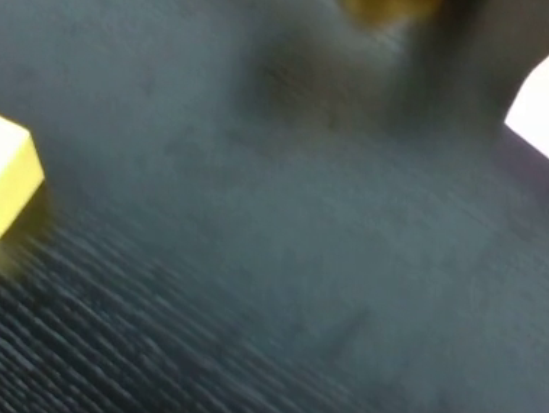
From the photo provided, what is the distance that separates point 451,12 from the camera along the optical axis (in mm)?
441

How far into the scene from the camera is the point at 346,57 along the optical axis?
0.421 meters

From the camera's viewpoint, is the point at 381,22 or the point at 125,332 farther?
the point at 381,22

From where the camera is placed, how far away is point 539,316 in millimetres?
362

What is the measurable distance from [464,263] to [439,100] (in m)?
0.085

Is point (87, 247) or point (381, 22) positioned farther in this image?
point (381, 22)

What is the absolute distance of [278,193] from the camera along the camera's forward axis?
0.381 meters

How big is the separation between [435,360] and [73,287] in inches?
5.80

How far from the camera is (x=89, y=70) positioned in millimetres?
404

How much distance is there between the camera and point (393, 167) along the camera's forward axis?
39.2 cm

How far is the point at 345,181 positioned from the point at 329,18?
0.306 feet

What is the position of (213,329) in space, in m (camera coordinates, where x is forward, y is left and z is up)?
(0.348, 0.024, -0.049)

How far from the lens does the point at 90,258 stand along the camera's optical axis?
1.176 ft

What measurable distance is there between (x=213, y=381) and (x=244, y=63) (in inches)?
6.12

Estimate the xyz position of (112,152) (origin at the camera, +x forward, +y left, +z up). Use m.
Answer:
(0.384, 0.070, 0.023)

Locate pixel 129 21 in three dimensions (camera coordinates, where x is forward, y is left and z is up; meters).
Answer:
(0.420, 0.068, 0.088)

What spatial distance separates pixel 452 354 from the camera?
0.351 meters

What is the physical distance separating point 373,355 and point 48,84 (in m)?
0.188

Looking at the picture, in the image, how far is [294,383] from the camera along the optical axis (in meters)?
0.340

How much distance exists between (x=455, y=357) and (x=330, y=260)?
64 millimetres

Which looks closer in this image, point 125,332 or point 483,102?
point 125,332
